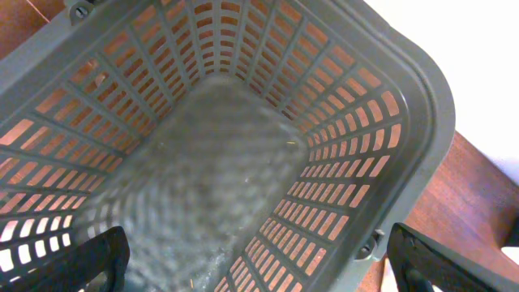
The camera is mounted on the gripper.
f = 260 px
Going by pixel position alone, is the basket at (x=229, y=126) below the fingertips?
No
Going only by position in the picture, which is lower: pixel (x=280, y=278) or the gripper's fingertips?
Pixel (x=280, y=278)
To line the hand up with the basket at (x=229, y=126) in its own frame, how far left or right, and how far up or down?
Left 53 mm and down 94 mm
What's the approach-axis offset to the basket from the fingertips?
348 mm
